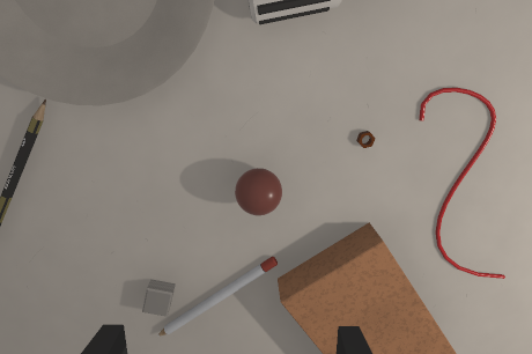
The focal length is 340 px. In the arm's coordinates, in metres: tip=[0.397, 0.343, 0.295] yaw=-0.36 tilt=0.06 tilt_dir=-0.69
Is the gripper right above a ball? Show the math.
Ball: at (258, 191)
Going straight down, the gripper lands at: (241, 154)
Error right in the picture ~ 0.013 m
Error up in the picture ~ -0.018 m
Picture right, in the arm's axes = (cos(yaw), sin(yaw)) = (cos(-0.36), sin(-0.36)) = (0.936, -0.352)
Picture up, in the arm's axes = (-sin(yaw), cos(yaw)) = (0.352, 0.936)
Move = error right * picture right + error up * picture up = 0.013 * (0.936, -0.352) + (-0.018) * (0.352, 0.936) = (0.006, -0.021) m
New position = tip + move = (0.397, 0.343) + (0.006, -0.021) = (0.403, 0.322) m
Length of the move = sqrt(0.006**2 + (-0.021)**2) = 0.022 m
Lined up (within 0.02 m)? 0.022 >= 0.02, so no
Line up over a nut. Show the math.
Nut: at (370, 139)
Going straight down, the gripper lands at: (241, 154)
Error right in the picture ~ 0.112 m
Error up in the picture ~ 0.014 m
Picture right, in the arm's axes = (cos(yaw), sin(yaw)) = (cos(-0.36), sin(-0.36)) = (0.936, -0.352)
Picture up, in the arm's axes = (-sin(yaw), cos(yaw)) = (0.352, 0.936)
Move = error right * picture right + error up * picture up = 0.112 * (0.936, -0.352) + 0.014 * (0.352, 0.936) = (0.110, -0.026) m
New position = tip + move = (0.397, 0.343) + (0.110, -0.026) = (0.507, 0.317) m
Length of the move = sqrt(0.110**2 + (-0.026)**2) = 0.113 m
Lined up to begin with (within 0.02 m)? 0.113 >= 0.02, so no
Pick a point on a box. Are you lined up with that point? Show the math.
Box: at (367, 301)
Going straight down, the gripper lands at: (241, 154)
Error right in the picture ~ 0.111 m
Error up in the picture ~ -0.128 m
Picture right, in the arm's axes = (cos(yaw), sin(yaw)) = (cos(-0.36), sin(-0.36)) = (0.936, -0.352)
Picture up, in the arm's axes = (-sin(yaw), cos(yaw)) = (0.352, 0.936)
Move = error right * picture right + error up * picture up = 0.111 * (0.936, -0.352) + (-0.128) * (0.352, 0.936) = (0.059, -0.159) m
New position = tip + move = (0.397, 0.343) + (0.059, -0.159) = (0.456, 0.184) m
Length of the move = sqrt(0.059**2 + (-0.159)**2) = 0.170 m
Lined up (within 0.02 m)? 0.170 >= 0.02, so no
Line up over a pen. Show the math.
Pen: at (219, 295)
Going straight down, the gripper lands at: (241, 154)
Error right in the picture ~ -0.023 m
Error up in the picture ~ -0.138 m
Picture right, in the arm's axes = (cos(yaw), sin(yaw)) = (cos(-0.36), sin(-0.36)) = (0.936, -0.352)
Picture up, in the arm's axes = (-sin(yaw), cos(yaw)) = (0.352, 0.936)
Move = error right * picture right + error up * picture up = -0.023 * (0.936, -0.352) + (-0.138) * (0.352, 0.936) = (-0.070, -0.121) m
New position = tip + move = (0.397, 0.343) + (-0.070, -0.121) = (0.327, 0.222) m
Length of the move = sqrt((-0.070)**2 + (-0.121)**2) = 0.140 m
Lined up to begin with (within 0.02 m)? 0.140 >= 0.02, so no
